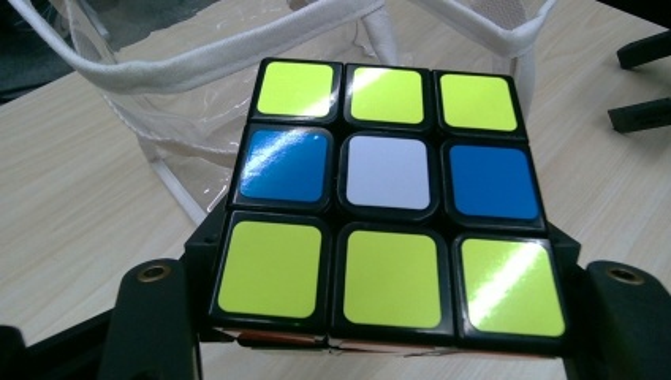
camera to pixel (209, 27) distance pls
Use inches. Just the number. 16.0
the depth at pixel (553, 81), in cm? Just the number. 35.0
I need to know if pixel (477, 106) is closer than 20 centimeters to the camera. yes
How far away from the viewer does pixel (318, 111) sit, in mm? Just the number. 85
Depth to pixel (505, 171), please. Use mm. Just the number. 76
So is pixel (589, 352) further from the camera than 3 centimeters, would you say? yes
